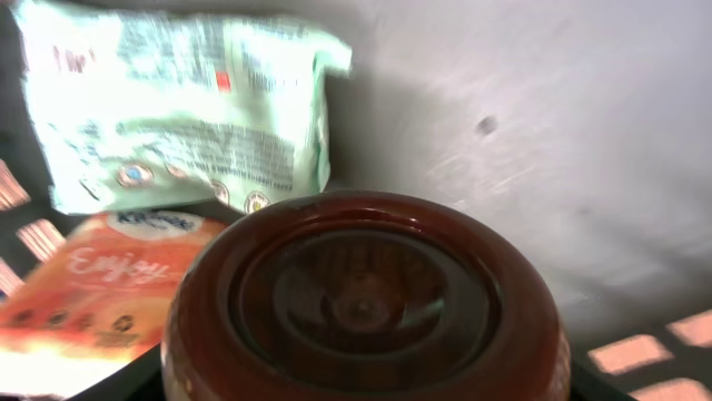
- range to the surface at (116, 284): 12.0cm
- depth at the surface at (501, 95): 14.7cm
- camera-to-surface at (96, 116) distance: 12.7cm
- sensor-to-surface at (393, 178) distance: 16.0cm
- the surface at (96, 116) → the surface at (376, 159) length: 10.6cm
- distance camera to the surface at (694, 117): 14.9cm
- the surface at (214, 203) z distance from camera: 15.9cm
